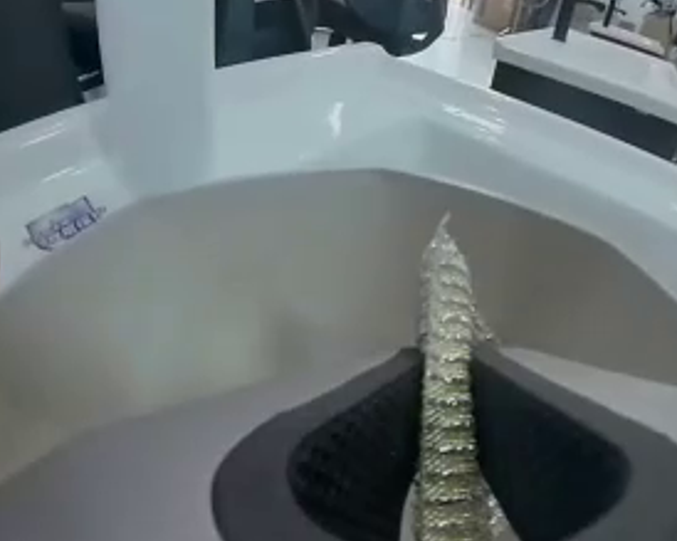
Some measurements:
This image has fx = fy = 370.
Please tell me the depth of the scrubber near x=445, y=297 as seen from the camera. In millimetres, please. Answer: 109 mm.
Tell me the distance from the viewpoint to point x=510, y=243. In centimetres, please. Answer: 16.8 cm.
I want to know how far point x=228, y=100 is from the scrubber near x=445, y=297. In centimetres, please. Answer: 22.3 cm.
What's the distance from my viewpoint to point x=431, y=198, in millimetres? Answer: 182 mm.
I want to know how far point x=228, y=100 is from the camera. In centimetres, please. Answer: 25.3 cm.
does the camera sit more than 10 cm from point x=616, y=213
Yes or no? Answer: Yes.
